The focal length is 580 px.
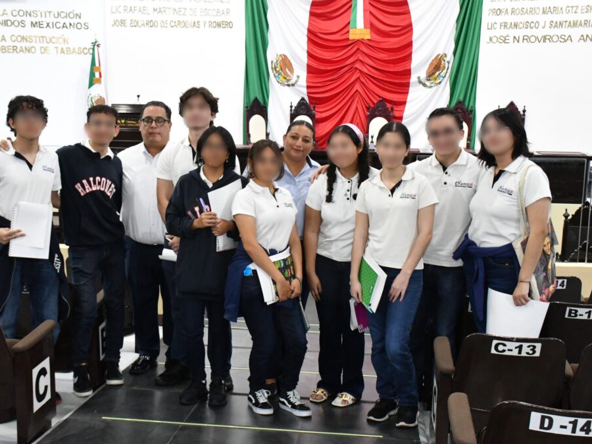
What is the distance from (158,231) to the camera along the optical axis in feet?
10.9

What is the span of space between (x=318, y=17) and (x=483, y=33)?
93.3 inches

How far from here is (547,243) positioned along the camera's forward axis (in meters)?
2.59

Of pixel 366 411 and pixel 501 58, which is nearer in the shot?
pixel 366 411

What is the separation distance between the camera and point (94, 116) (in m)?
3.10

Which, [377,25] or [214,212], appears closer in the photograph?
[214,212]

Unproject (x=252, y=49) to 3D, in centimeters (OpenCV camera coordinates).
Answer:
(-65, -257, 863)

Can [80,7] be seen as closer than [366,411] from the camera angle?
No

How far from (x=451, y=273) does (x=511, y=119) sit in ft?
2.55

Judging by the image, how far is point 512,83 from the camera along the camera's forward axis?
8.49 meters

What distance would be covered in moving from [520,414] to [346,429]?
54.1 inches

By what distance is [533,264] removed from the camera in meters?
2.53

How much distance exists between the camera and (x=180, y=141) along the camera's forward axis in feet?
10.8

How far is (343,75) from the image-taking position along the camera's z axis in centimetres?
852

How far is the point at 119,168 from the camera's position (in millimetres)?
3266

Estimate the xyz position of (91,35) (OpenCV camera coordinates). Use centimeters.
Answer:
(-312, -285, 878)

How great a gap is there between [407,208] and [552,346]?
2.92 ft

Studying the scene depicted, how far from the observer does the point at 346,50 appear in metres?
8.45

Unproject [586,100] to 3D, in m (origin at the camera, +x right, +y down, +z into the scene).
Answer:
(4.12, -1.73, 8.42)

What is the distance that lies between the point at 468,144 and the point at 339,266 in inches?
236

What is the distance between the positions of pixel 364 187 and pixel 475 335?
94cm
